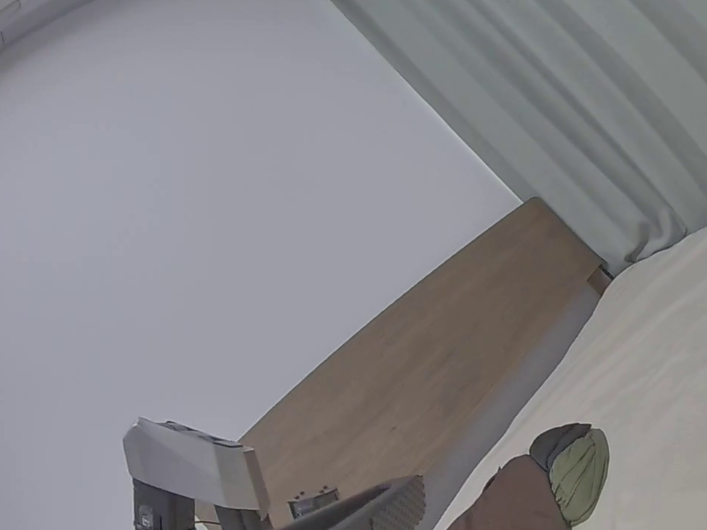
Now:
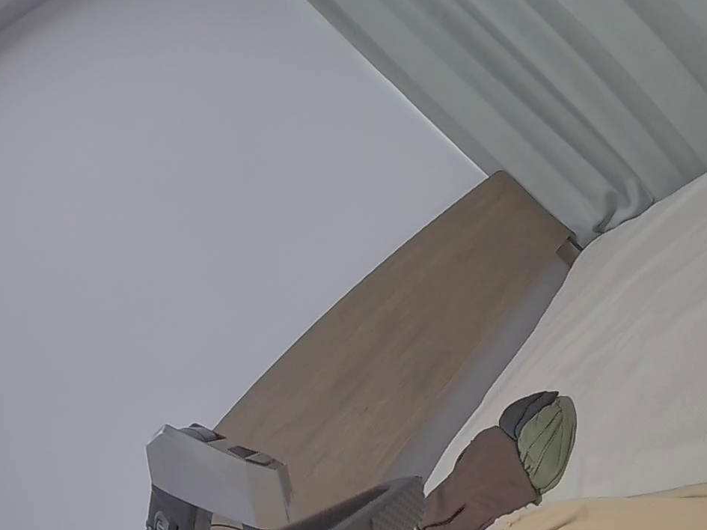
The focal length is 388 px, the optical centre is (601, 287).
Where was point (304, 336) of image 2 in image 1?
[336, 352]
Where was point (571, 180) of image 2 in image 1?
[605, 209]
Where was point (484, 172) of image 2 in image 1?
[519, 198]
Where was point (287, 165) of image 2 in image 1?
[326, 182]
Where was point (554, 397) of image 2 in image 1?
[586, 429]
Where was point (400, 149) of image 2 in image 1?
[437, 172]
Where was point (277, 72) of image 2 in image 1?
[319, 91]
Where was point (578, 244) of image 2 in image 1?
[610, 273]
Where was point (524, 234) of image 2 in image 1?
[556, 261]
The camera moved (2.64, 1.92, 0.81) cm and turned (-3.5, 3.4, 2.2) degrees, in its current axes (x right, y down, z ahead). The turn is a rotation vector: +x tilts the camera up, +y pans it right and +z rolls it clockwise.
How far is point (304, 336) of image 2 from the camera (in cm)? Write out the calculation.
Match in image 1: (336, 352)
Lens distortion: too large to triangulate
Depth by eye ≈ 85.7 cm
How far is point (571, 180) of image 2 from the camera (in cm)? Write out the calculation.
Match in image 1: (605, 209)
Lens distortion: small
With the camera's turn undone = (605, 209) rotated by (3.5, -3.4, -2.2) degrees = (578, 184)
Parallax in x = 578 - 571 = 7 px, too small to triangulate
Depth by eye ≈ 140.3 cm
